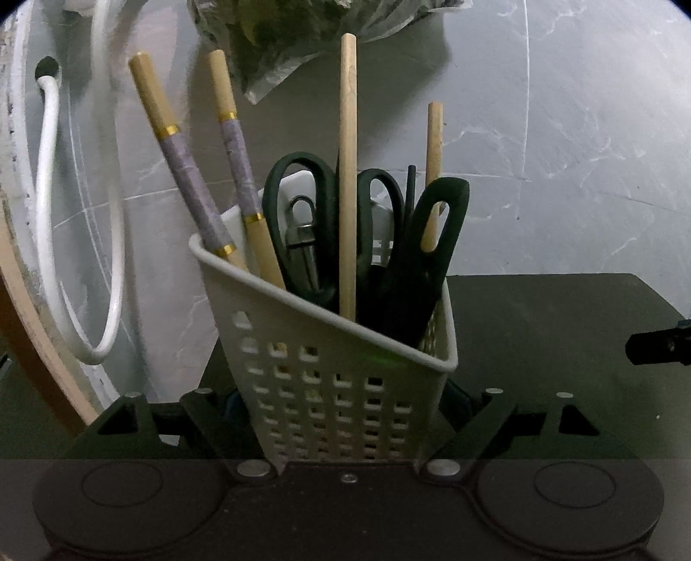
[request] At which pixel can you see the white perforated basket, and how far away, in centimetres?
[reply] 340,389, 10 cm
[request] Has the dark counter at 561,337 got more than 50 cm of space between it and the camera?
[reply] no
